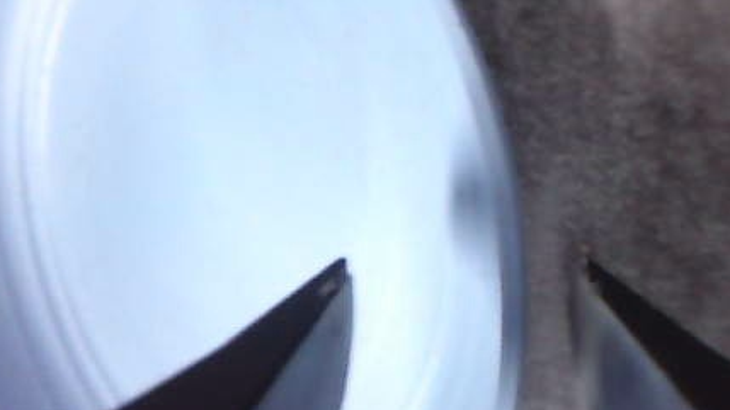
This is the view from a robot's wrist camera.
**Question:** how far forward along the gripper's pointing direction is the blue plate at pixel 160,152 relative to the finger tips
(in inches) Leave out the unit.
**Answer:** 3.1

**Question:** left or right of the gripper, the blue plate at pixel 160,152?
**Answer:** left

